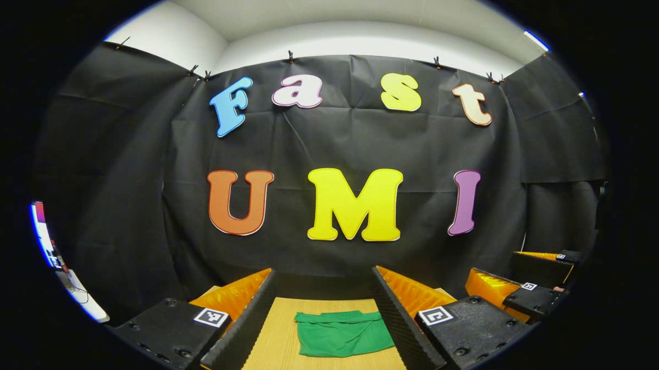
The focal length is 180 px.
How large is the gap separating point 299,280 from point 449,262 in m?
0.615

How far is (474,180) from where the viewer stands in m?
0.521

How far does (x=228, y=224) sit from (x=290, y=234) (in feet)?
0.825

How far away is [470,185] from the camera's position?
52.6cm

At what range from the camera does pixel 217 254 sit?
1.844 ft

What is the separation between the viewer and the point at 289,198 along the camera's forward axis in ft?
1.876

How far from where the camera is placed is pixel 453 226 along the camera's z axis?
538mm

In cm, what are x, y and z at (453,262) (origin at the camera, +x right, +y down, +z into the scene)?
(52.1, 36.0, 52.8)

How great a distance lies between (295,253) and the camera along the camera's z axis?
0.565 metres

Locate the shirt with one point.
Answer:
[342,332]

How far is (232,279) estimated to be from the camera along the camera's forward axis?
560 mm

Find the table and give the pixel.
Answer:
(275,354)

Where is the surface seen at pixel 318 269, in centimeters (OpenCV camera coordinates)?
(-3.8, 34.2, 56.2)

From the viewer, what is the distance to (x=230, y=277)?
0.562 meters

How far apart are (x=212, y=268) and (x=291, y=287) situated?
370 mm
